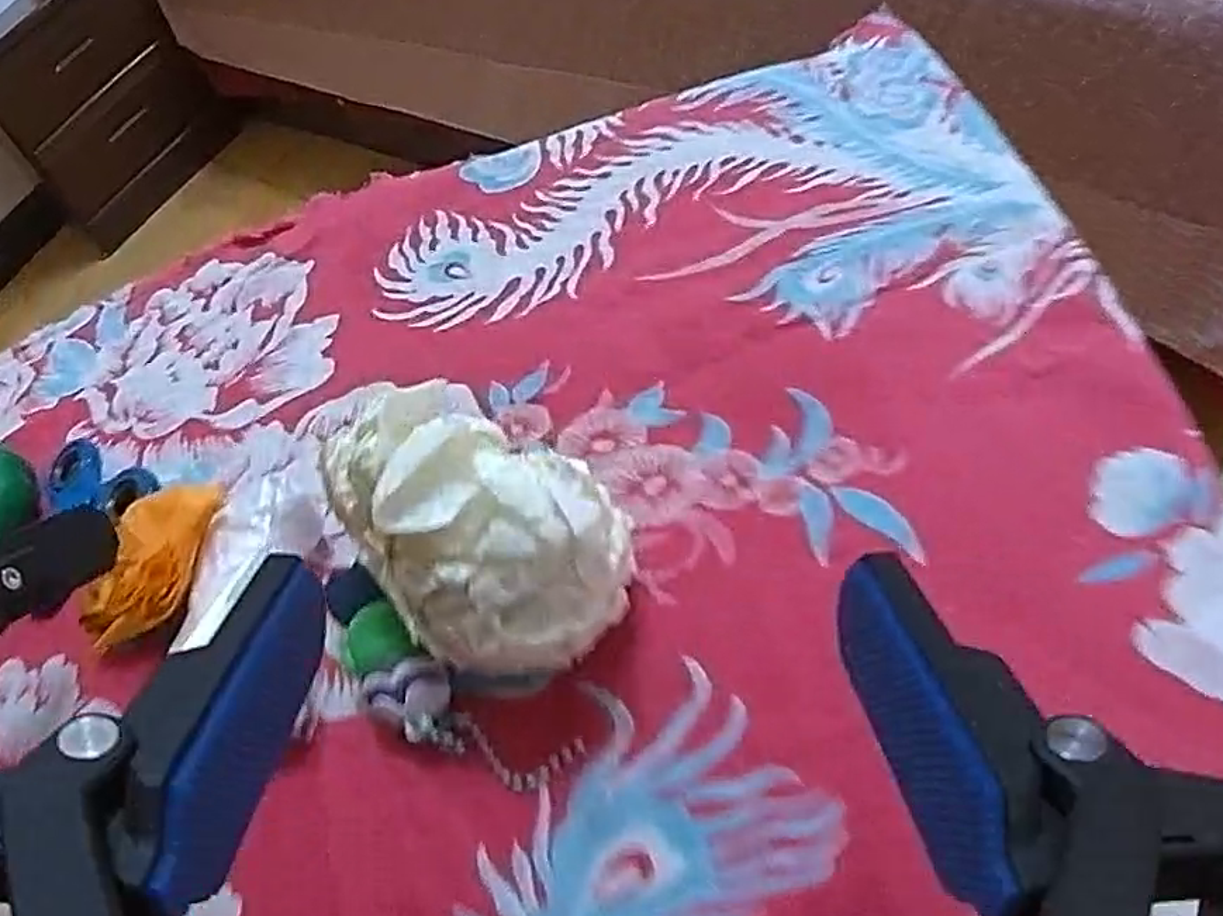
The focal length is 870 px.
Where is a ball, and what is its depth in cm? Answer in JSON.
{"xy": [489, 543], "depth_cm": 15.9}
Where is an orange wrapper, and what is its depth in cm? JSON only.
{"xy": [151, 563], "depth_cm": 21.1}
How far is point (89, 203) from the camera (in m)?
1.521
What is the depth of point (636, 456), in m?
0.223
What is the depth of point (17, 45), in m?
1.302
